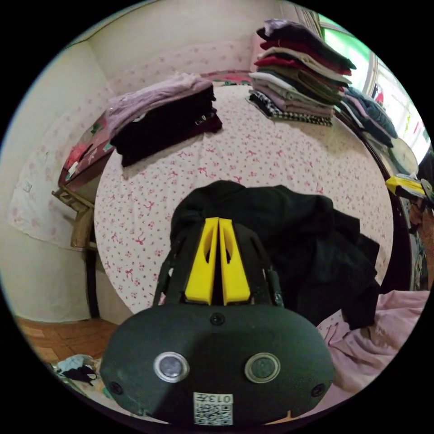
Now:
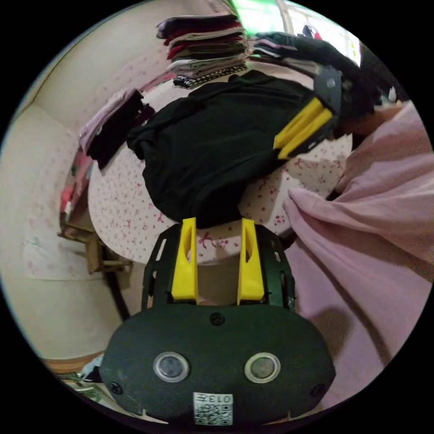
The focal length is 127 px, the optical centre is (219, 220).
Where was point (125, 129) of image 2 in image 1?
[175, 131]
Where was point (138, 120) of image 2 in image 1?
[197, 127]
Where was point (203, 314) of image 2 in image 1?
on the gripper
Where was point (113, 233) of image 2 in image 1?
[129, 287]
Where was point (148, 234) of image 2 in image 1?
hidden
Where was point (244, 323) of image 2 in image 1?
on the gripper
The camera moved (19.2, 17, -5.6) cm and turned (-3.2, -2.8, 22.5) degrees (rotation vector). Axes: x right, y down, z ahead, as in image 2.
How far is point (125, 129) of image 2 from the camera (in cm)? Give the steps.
Match in image 1: (175, 131)
Lens distortion: too large to triangulate
Estimated depth ≈ 37.9 cm
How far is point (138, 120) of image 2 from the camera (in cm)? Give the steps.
Match in image 1: (197, 127)
Lens distortion: too large to triangulate
Estimated depth ≈ 38.6 cm
